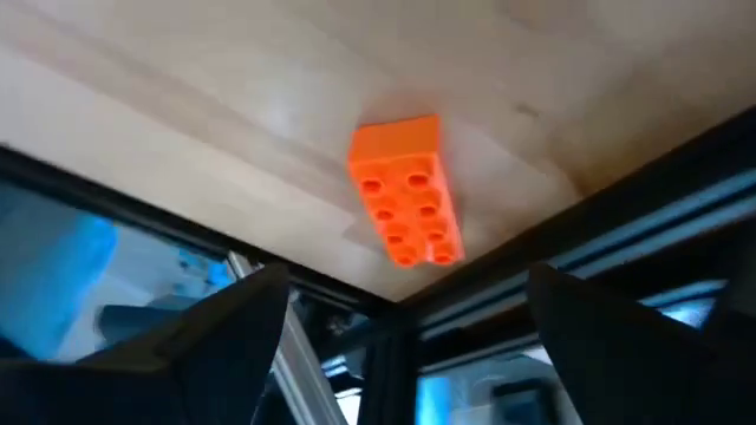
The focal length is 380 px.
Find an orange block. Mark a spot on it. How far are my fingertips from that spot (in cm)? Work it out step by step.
Where the fingertips would meet: pixel (414, 275), depth ~ 10.9 cm
Orange block: pixel (406, 189), depth ~ 13.8 cm
Forward = object depth - fingertip depth = 13.8 - 10.9 = 2.9 cm
Right of the fingertips ~ 0.0 cm
Down from the fingertips ~ -2.6 cm
Total distance = sqrt(forward**2 + right**2 + down**2) = sqrt(2.9**2 + 0.0**2 + (-2.6)**2) = 3.9 cm
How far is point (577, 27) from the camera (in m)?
0.10
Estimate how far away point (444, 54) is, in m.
0.11
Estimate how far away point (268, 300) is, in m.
0.09
